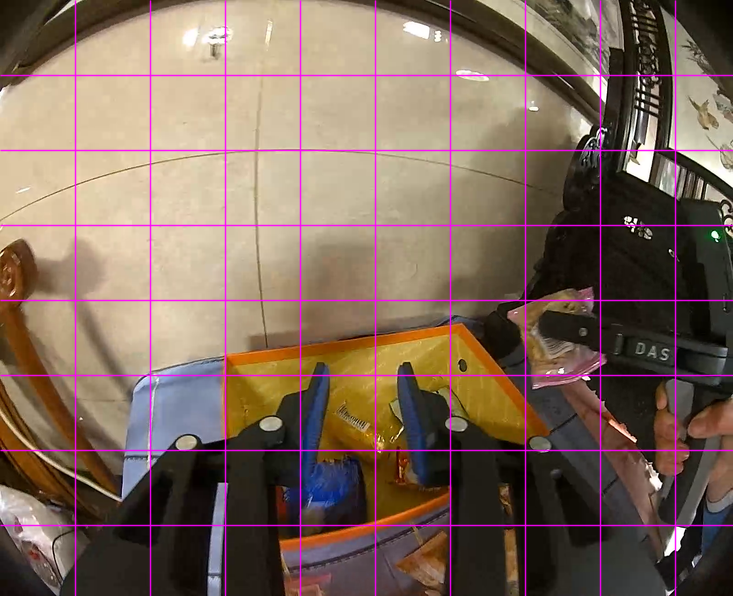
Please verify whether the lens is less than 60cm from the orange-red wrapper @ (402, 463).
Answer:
yep
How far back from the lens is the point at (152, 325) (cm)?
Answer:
32.3cm.
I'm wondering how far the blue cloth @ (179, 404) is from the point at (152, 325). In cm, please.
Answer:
Roughly 12.2cm in a straight line.
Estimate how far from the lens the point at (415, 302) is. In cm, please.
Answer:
Approximately 47.4cm.
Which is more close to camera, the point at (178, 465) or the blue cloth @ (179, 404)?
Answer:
the point at (178, 465)
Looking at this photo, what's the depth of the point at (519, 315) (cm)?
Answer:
Roughly 19.2cm from the viewpoint.
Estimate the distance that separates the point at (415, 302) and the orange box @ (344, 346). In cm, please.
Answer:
Just about 17.6cm.
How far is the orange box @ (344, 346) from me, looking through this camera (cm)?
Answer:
The camera is 34.9cm from the orange box @ (344, 346).
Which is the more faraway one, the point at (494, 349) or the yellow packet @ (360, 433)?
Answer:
The point at (494, 349).
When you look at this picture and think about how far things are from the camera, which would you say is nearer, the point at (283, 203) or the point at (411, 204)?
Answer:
The point at (283, 203), it seems.
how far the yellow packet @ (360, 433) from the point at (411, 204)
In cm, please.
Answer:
30.1cm or so.
